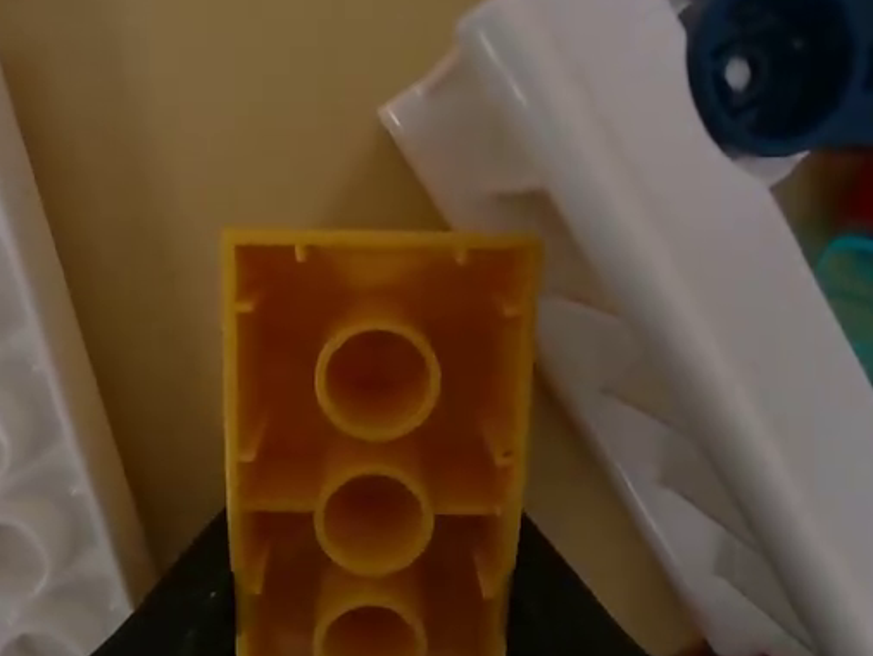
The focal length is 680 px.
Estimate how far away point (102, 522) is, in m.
0.087
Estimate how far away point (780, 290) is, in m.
0.054
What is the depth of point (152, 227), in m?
0.091
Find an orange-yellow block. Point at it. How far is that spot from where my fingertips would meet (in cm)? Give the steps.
Where the fingertips would meet: pixel (363, 546), depth ≈ 9.5 cm
Orange-yellow block: pixel (382, 347), depth ≈ 8.1 cm
Forward = object depth - fingertip depth = 8.1 - 9.5 = -1.4 cm
Right of the fingertips ≈ 0.2 cm
Down from the fingertips ≈ -2.9 cm
Total distance = √(forward² + right² + down²) = √((-1.4)² + 0.2² + (-2.9)²) = 3.2 cm
